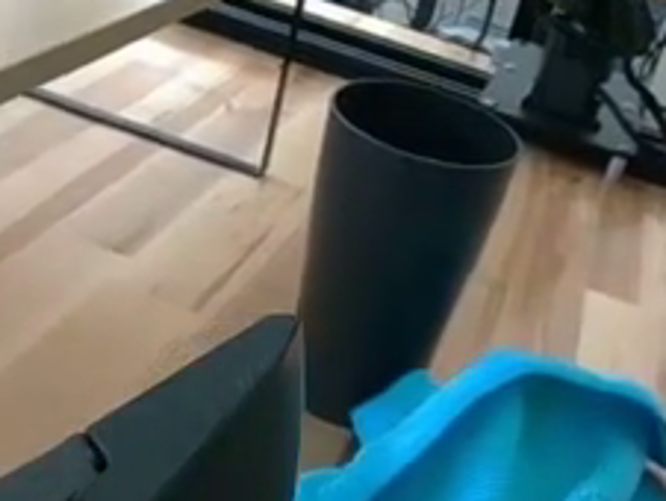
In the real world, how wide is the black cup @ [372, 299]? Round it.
6 cm
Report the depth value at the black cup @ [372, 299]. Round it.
38 cm
